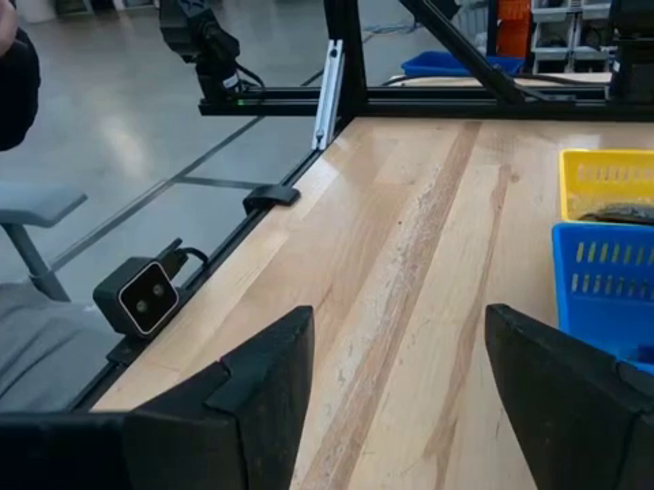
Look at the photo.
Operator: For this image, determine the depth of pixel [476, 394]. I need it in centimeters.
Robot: 25.7
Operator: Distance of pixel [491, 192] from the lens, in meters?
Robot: 0.429
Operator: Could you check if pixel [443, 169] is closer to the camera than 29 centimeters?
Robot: No.
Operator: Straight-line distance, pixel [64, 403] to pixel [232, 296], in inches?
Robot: 14.1
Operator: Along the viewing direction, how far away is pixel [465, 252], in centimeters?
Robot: 36.2
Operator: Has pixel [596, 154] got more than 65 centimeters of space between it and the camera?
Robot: No.
